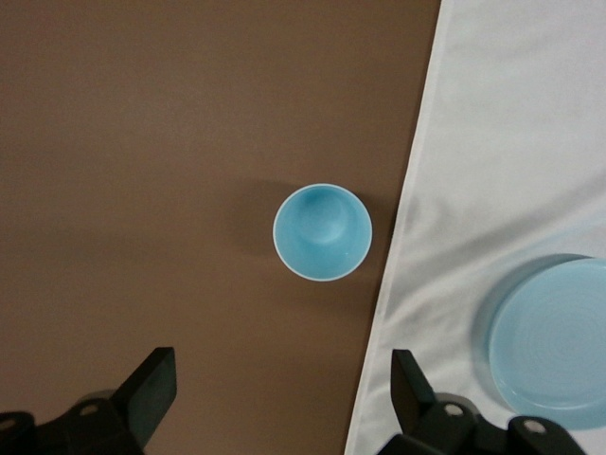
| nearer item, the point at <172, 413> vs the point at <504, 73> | point at <504, 73> |
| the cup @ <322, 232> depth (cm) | 37.0 |
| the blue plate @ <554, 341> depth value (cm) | 38.2 |
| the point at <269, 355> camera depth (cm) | 39.7 |
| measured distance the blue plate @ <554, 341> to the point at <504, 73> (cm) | 27.7 |
